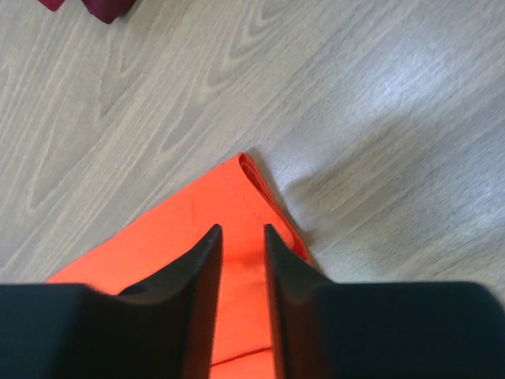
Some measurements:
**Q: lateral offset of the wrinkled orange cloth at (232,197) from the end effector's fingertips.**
0.7 centimeters to the left

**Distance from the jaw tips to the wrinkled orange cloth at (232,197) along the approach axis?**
4.0 centimeters

